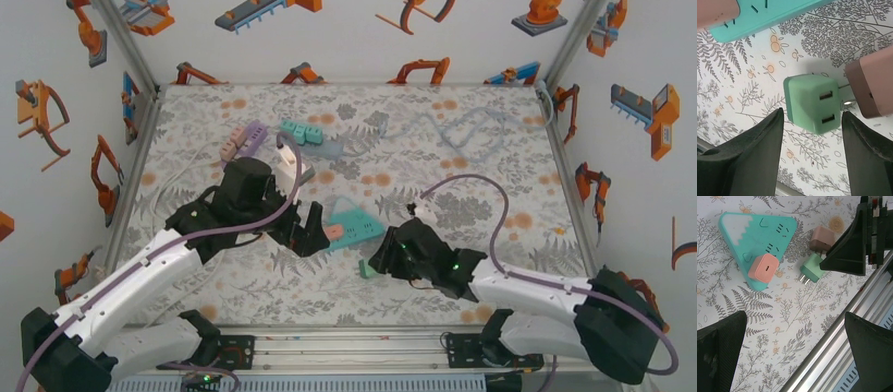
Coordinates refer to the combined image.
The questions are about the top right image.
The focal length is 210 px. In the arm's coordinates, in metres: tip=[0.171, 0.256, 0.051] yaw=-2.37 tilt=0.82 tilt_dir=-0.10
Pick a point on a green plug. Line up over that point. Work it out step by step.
Green plug: pixel (813, 102)
Where the gripper would land: (815, 113)
Gap right in the image ≈ -0.001 m
Gap up in the image ≈ 0.008 m
Image right, in the arm's axes = (cos(yaw), sin(yaw)) = (cos(-2.37), sin(-2.37)) = (-0.717, -0.697)
Image up, in the arm's axes = (-sin(yaw), cos(yaw)) = (0.697, -0.717)
Move = gap right · image right + gap up · image up = -0.001 · (-0.717, -0.697) + 0.008 · (0.697, -0.717) = (0.006, -0.005) m
Goal = tip + move = (0.171, 0.256) + (0.006, -0.005) = (0.177, 0.251) m
Length of the move = √(0.006² + (-0.005)²) = 0.008 m
Lined up before the move (within 0.02 m)? 0.008 < 0.02, so yes
